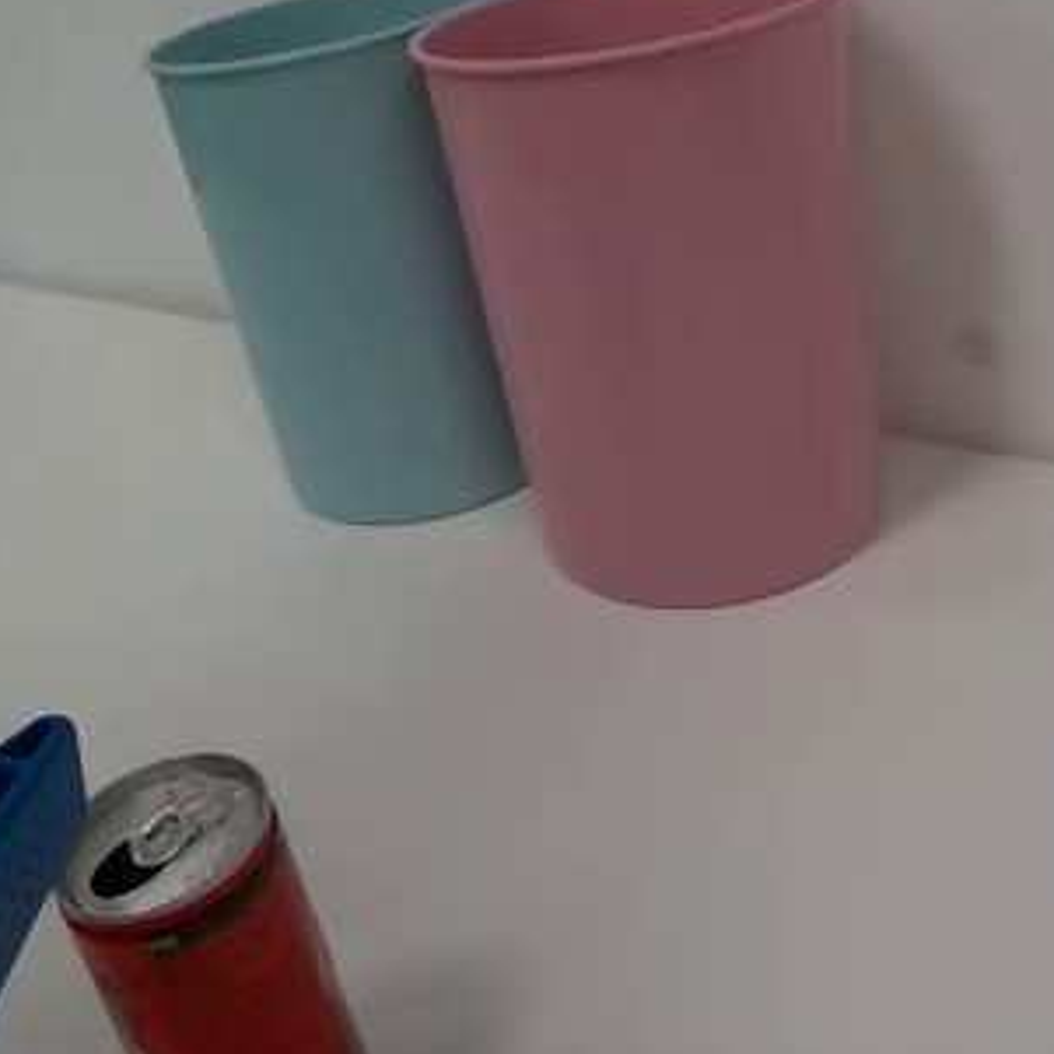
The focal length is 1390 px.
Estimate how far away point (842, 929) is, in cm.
38.5
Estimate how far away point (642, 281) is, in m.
0.478
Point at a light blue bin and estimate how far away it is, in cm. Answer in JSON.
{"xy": [351, 246], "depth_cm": 57.6}
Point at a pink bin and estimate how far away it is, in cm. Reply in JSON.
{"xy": [670, 274], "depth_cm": 47.6}
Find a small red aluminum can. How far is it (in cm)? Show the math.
Position in the image: (211, 982)
Edge pixels: (108, 1021), (325, 940)
Size in the image = sqrt((325 - 108)^2 + (1021 - 940)^2) = 232 px
Physical size: about 5.2 cm
Distance = focal length * physical size / size in the image = 1390 * 5.2 / 232 = 31.2 cm
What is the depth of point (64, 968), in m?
0.424
